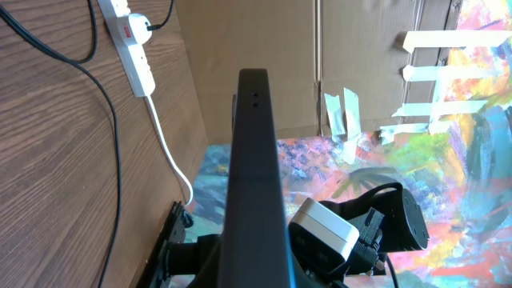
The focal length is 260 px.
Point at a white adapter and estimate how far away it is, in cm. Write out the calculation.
Position in the image: (126, 24)
Edges: (117, 50), (148, 38)
Apparent size = sqrt((148 - 117)**2 + (50 - 38)**2) = 33 px
Physical size ~ 6.2 cm
Distance = focal length * physical size / apparent size = 260 * 6.2 / 33 = 48.8 cm
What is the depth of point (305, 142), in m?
1.04
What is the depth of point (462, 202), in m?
1.15
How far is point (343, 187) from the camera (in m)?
1.14
